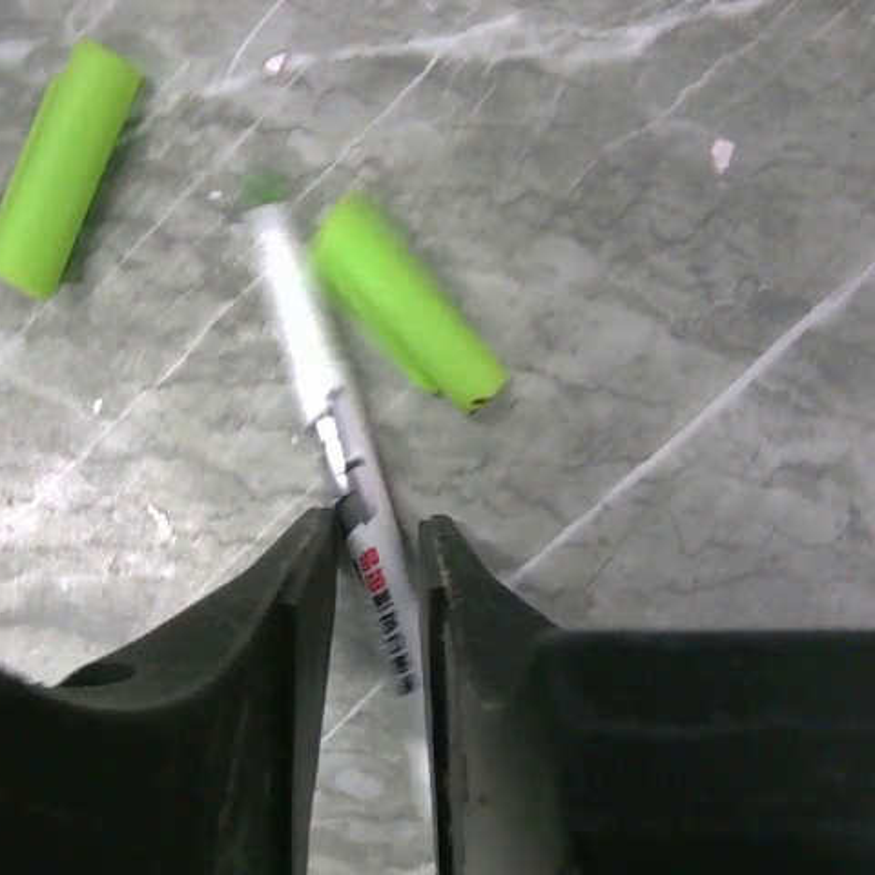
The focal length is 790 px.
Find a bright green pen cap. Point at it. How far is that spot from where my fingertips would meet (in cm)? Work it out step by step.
Where the fingertips would meet: at (377, 533), depth: about 14.9 cm
Bright green pen cap: at (84, 108), depth: about 12.8 cm
Ahead = object depth - fingertip depth = 12.8 - 14.9 = -2.1 cm
Right of the fingertips: about -4.7 cm
Down from the fingertips: about -7.2 cm
Distance = sqrt(ahead^2 + right^2 + down^2) = sqrt((-2.1)^2 + (-4.7)^2 + (-7.2)^2) = 8.9 cm
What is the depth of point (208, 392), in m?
0.15
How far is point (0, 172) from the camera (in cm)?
14.0
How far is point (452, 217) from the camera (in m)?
0.14
